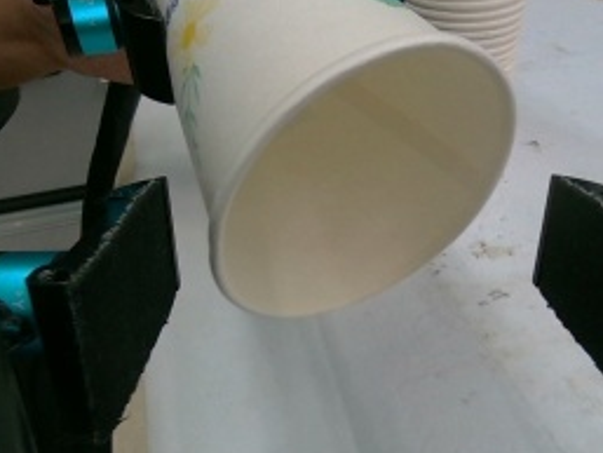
Say the depth of the surface at (477, 1). Use cm. Roughly is fine.

It's 28 cm away.

Estimate the distance between the camera and the surface at (346, 409). Use cm. Roughly is fine.

The camera is 20 cm from the surface at (346, 409).

What's nearer the camera in this picture, the surface at (390, 376) or the surface at (214, 318)?

The surface at (390, 376) sits closer.

